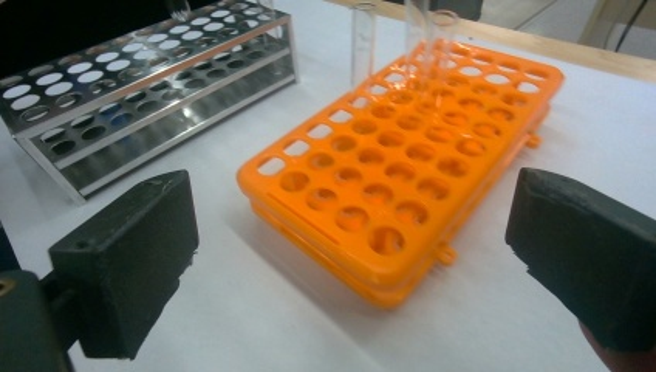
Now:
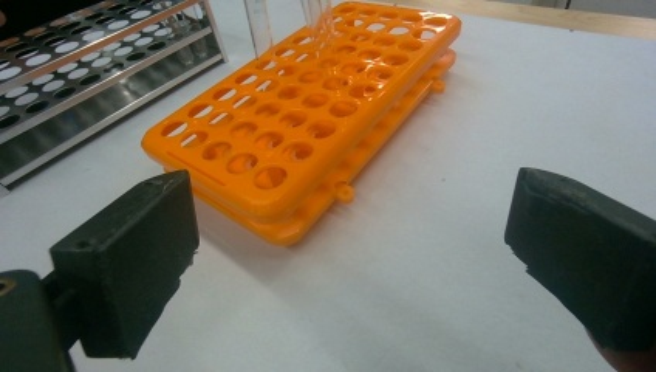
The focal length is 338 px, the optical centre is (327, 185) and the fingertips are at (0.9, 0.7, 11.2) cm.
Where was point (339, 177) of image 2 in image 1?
[442, 237]
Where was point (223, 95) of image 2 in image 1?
[318, 132]
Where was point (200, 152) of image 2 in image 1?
[304, 198]
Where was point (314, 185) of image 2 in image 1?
[427, 250]
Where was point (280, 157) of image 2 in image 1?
[394, 217]
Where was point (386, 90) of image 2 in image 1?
[497, 149]
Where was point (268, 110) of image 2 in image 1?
[371, 157]
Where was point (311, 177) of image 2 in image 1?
[427, 244]
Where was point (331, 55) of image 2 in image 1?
[429, 99]
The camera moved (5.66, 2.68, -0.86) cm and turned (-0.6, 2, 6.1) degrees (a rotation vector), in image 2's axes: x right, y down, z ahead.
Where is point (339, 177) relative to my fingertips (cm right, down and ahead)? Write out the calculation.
In image 1: (442, 237)
Lens distortion: small
With the camera's turn undone = (442, 237) rotated by (0.6, -2, -6.1) degrees = (433, 221)
Disparity in x = 433 - 339 = 94 px
Pixels from centre = 433 - 327 = 106 px
Depth = (focal length · move right - pixels from centre · move ahead) / disparity = (338 · 5.66 - 106 · (-0.86)) / 94 = (1913.08 - (-91.16)) / 94 = 2004.24 / 94 = 21.3 cm
Right of the camera = (x - centre x) · depth / focal length = (339 - 327) · 21.3 / 338 = 0.8 cm
Down from the camera = (y - centre y) · depth / focal length = (177 - 185) · 21.3 / 338 = -0.5 cm
Offset = (right, down, depth) - fingertips = (0.8, -0.5, 21.3) - (0.9, 0.7, 11.2) = (-0.1, -1.2, 10.1) cm
Between the fingers? no
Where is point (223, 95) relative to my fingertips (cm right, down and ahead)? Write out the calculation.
In image 1: (318, 132)
Lens distortion: small
With the camera's turn undone = (318, 132) rotated by (0.6, -2, -6.1) degrees = (300, 130)
Disparity in x = 300 - 223 = 77 px
Pixels from centre = 300 - 327 = -27 px
Depth = (focal length · move right - pixels from centre · move ahead) / disparity = (338 · 5.66 - (-27) · (-0.86)) / 77 = (1913.08 - 23.22) / 77 = 1889.86 / 77 = 24.5 cm
Right of the camera = (x - centre x) · depth / focal length = (223 - 327) · 24.5 / 338 = -7.5 cm
Down from the camera = (y - centre y) · depth / focal length = (95 - 185) · 24.5 / 338 = -6.5 cm
Offset = (right, down, depth) - fingertips = (-7.5, -6.5, 24.5) - (0.9, 0.7, 11.2) = (-8.4, -7.2, 13.3) cm
Between the fingers? no
